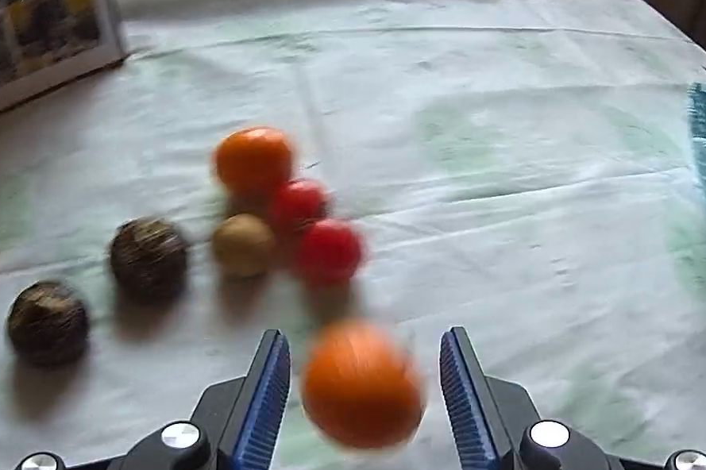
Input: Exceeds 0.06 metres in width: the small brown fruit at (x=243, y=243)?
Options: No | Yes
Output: No
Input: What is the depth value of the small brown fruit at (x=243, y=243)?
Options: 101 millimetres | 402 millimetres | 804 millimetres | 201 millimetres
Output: 201 millimetres
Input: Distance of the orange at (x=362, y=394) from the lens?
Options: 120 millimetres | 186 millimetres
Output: 120 millimetres
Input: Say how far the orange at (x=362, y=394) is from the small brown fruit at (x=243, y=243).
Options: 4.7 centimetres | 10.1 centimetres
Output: 10.1 centimetres
